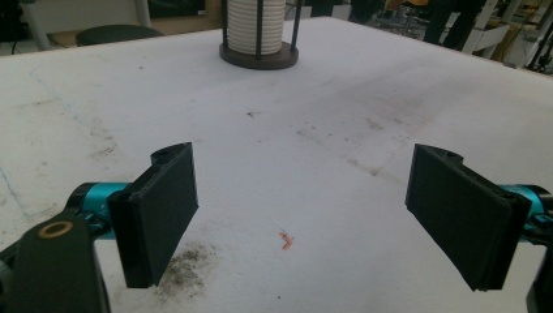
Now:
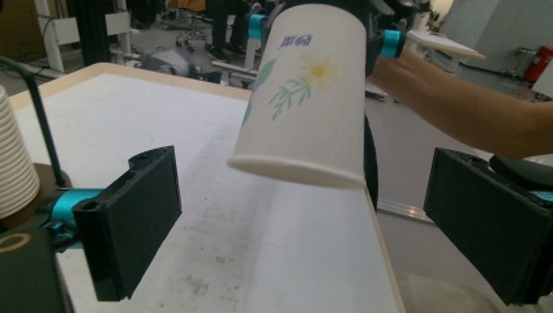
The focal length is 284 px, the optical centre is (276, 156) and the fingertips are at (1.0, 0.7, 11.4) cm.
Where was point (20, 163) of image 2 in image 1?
[277, 33]
